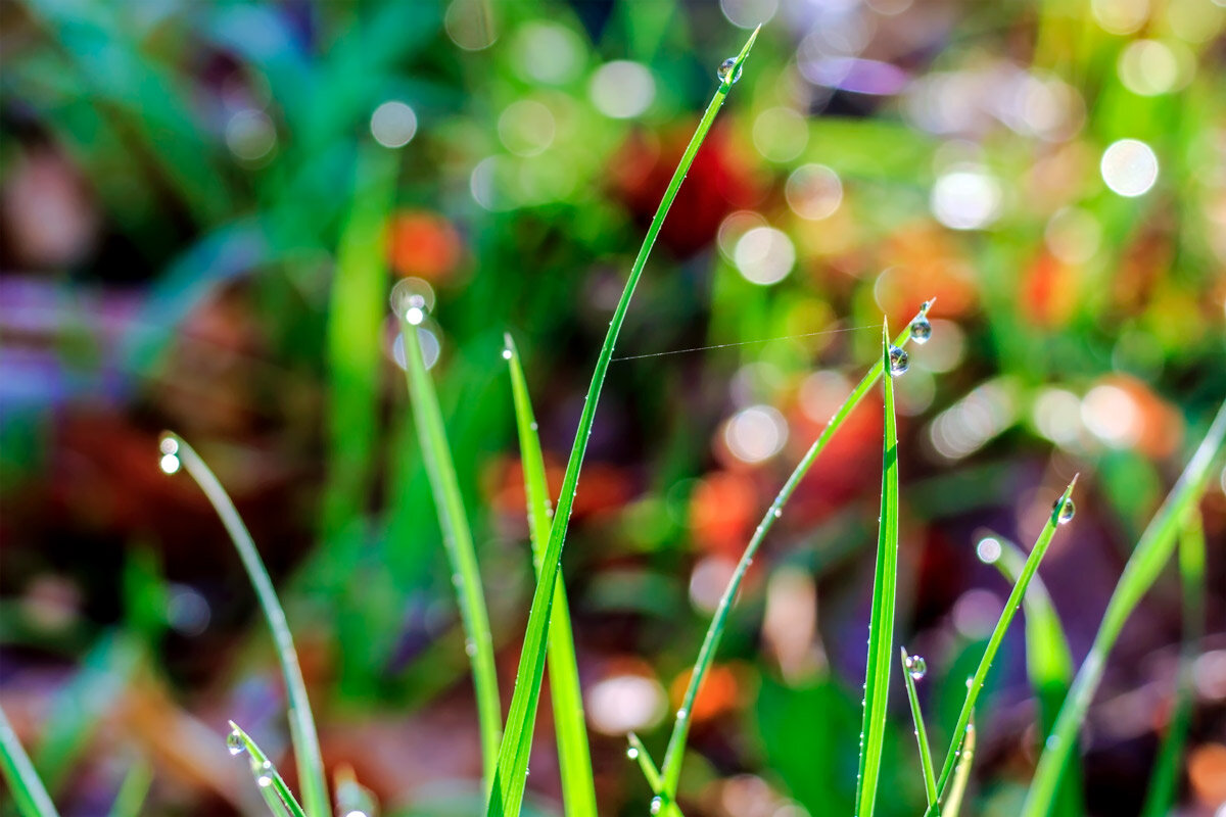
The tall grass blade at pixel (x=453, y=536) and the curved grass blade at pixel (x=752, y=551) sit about 2.7 cm from each other.
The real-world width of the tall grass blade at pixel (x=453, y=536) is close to 0.2 cm.
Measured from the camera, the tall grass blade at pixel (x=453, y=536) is 14.1 cm away.
